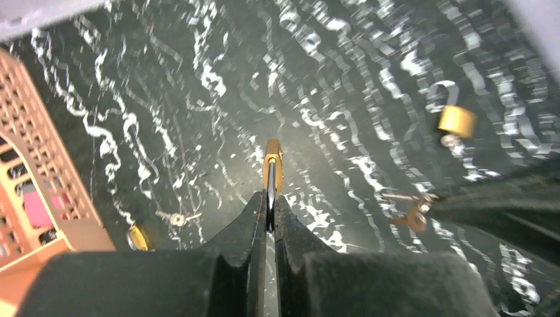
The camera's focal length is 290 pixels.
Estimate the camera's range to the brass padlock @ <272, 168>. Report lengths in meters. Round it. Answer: ~0.17 m
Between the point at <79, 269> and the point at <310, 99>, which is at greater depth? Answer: the point at <310, 99>
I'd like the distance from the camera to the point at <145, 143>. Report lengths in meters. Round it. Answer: ~0.39 m
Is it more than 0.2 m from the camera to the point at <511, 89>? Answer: yes
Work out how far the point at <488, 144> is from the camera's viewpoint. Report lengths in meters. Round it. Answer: ~0.46 m
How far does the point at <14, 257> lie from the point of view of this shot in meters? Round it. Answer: ~0.32 m
